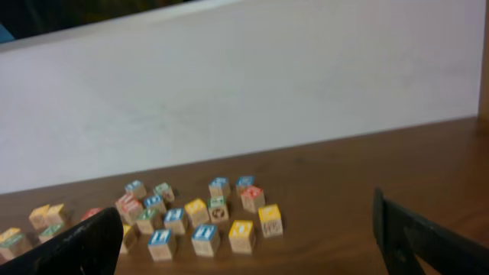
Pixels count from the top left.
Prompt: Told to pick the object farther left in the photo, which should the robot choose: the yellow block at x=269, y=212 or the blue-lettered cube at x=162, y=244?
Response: The blue-lettered cube.

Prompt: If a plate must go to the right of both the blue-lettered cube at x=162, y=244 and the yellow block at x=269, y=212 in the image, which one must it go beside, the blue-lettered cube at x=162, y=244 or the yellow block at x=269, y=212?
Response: The yellow block.

